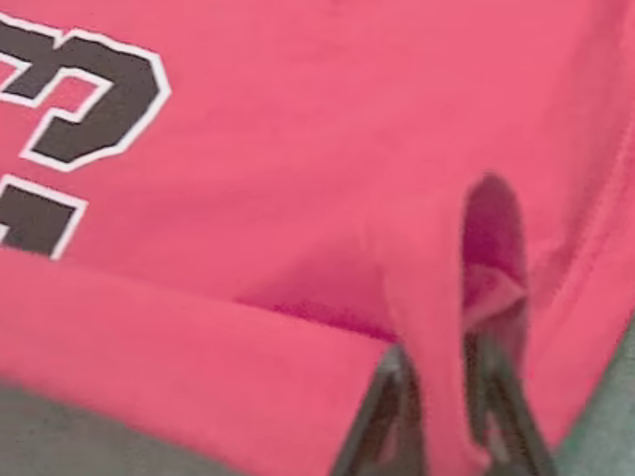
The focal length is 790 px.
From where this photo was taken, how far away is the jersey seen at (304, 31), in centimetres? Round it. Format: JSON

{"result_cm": 23}

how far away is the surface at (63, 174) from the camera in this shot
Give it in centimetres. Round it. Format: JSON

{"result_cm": 22}

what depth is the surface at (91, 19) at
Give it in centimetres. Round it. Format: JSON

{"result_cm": 25}

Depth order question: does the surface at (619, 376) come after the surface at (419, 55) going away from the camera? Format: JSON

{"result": false}

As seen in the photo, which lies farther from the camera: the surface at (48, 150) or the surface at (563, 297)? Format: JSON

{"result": "surface at (48, 150)"}

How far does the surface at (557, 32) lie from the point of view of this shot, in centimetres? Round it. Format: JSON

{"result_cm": 20}

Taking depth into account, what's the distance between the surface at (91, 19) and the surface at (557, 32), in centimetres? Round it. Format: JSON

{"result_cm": 14}

